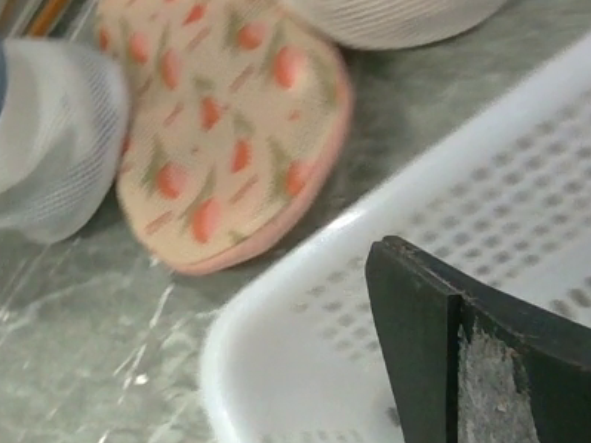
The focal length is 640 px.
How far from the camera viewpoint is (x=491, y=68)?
0.394 metres

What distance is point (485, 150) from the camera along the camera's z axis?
0.876 ft

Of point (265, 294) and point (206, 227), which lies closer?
point (265, 294)

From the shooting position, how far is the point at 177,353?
0.410 metres

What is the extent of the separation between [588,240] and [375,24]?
167mm

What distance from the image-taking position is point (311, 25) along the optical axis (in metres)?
0.406

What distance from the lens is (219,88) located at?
40.9cm

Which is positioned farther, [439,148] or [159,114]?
[159,114]

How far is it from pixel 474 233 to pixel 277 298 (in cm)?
9.2

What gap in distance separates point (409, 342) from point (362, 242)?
0.494ft

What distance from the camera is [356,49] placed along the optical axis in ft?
1.437

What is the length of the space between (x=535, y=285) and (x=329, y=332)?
104 millimetres

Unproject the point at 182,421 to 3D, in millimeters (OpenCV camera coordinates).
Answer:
(-69, 120, 390)

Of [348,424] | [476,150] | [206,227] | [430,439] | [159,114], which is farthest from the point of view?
[159,114]

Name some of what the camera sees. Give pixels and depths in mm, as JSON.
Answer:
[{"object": "bag", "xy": [8, 135], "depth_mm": 387}]

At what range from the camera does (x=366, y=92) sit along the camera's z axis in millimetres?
423

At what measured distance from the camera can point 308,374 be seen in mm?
309

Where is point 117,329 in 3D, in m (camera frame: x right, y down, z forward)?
(-0.122, 0.074, 0.434)
